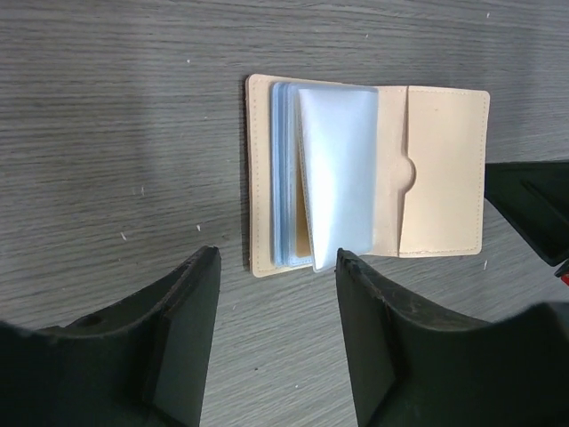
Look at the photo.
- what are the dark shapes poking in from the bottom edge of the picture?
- they look like the two fingers of the gripper.
- depth of the point at pixel x=303, y=233
Report lengths in inches. Format: JSON
- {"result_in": 7.7}
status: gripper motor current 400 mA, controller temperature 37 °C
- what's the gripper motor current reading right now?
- the gripper motor current is 400 mA.
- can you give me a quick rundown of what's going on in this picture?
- a tan and light blue item that looks like an open wallet or card holder is lying on a grey wood-grain surface. two dark gripper fingers reach in from the bottom, and something black with a bit of red pokes in from the right edge.
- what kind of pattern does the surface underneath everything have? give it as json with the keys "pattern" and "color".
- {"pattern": "wood grain", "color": "grey"}
- Give the depth of point x=131, y=281 relative to the camera. Report lengths in inches. Format: JSON
- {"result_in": 6.4}
